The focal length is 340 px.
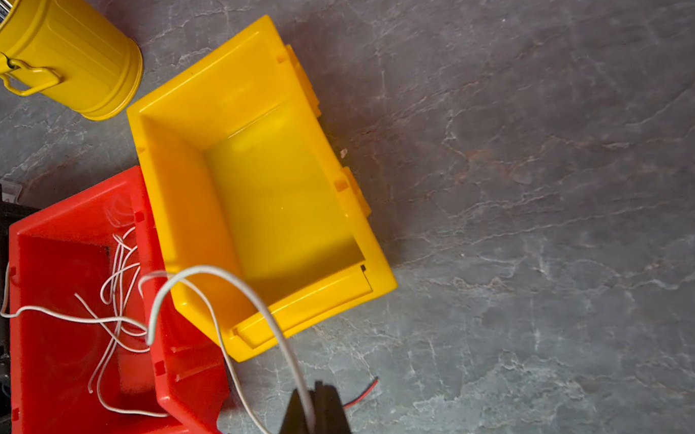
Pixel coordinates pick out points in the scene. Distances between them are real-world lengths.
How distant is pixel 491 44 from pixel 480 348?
0.670 feet

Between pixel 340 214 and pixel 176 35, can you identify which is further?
pixel 176 35

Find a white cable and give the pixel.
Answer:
[217,272]

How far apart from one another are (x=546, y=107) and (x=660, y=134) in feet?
0.214

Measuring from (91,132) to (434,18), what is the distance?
0.348m

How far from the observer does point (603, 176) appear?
0.240 meters

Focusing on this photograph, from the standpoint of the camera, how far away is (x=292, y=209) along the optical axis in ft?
0.891

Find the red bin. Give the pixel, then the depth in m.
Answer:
(188, 388), 0.200 m

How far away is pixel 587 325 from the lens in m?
0.227

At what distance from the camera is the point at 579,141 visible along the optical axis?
0.246m

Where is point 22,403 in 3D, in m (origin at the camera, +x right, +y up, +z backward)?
(-0.210, -0.113, -0.200)

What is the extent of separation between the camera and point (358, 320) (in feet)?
0.821

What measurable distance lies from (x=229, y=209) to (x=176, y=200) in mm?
61

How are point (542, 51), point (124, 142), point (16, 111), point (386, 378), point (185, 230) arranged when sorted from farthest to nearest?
point (16, 111) > point (124, 142) > point (542, 51) > point (386, 378) > point (185, 230)

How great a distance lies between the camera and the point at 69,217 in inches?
9.08

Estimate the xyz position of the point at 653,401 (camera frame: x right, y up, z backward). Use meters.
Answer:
(0.169, -0.097, -0.215)

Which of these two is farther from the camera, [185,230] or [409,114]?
[409,114]

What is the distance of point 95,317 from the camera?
0.869 feet

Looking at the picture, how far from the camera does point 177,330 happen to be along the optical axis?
20.5 centimetres
